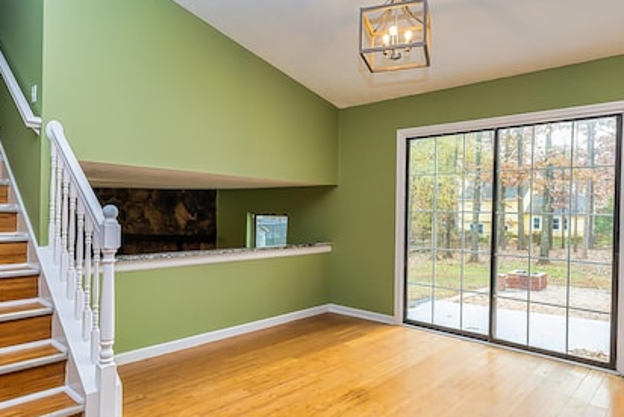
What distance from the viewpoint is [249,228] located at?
5690 mm

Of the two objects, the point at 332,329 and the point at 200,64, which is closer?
the point at 200,64

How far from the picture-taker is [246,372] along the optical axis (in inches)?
126

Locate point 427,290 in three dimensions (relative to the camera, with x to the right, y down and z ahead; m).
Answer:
(1.14, 0.82, 4.51)

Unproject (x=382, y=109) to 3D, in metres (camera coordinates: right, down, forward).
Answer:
(0.73, -1.03, 4.75)

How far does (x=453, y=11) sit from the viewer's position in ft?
10.2

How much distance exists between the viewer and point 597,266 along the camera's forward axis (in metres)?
3.63

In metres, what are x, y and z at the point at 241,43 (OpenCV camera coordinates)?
(-0.62, -1.43, 3.84)

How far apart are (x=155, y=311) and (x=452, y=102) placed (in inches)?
128

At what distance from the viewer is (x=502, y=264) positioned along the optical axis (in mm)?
4085

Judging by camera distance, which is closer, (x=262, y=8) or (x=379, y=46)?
(x=379, y=46)

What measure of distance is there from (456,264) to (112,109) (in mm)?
3298

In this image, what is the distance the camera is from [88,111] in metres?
2.89

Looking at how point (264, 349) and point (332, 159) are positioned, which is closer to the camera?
point (264, 349)

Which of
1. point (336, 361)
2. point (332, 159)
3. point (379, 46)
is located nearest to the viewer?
point (379, 46)

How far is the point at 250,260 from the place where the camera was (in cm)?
426

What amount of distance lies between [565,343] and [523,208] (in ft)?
3.79

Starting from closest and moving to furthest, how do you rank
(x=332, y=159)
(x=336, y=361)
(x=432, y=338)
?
(x=336, y=361)
(x=432, y=338)
(x=332, y=159)

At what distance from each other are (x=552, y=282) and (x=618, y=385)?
2.84ft

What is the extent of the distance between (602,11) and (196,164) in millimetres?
2958

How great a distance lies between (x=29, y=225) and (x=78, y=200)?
2.04 feet

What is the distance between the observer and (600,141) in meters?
3.64

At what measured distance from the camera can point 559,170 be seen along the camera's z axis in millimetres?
3808
